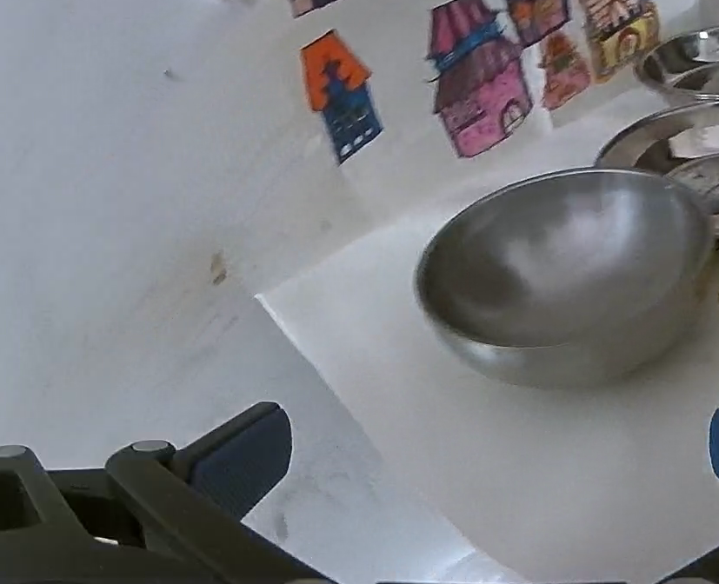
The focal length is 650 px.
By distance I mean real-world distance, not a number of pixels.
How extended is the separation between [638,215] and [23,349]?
358mm

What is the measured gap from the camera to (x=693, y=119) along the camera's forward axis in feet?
1.183

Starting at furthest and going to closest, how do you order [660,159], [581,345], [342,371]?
[660,159], [342,371], [581,345]

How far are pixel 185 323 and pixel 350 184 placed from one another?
0.140m

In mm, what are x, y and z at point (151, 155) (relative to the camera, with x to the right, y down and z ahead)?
(-124, -77, 361)

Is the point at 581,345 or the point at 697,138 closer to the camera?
the point at 581,345

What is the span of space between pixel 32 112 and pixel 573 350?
30.5 cm

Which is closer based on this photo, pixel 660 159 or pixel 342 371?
pixel 342 371

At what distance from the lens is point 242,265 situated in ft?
1.341

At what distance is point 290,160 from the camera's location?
15.63 inches

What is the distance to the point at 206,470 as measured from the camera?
4.27 inches

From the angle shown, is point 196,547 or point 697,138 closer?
point 196,547

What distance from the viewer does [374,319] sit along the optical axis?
1.155 ft

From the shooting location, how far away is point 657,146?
362 millimetres

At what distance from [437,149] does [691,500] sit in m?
0.303

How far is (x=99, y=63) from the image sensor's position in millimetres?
329

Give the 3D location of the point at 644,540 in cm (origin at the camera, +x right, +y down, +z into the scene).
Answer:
(9.0, 8.4, 18.9)

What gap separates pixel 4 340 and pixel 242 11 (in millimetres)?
243

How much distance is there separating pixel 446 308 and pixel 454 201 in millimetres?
180

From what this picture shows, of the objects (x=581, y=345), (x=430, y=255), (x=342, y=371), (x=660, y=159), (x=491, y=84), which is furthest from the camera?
(x=491, y=84)

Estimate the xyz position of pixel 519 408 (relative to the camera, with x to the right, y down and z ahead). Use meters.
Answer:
(0.065, 0.049, 0.260)

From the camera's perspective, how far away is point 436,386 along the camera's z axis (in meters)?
0.291

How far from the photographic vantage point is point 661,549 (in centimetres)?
18.3
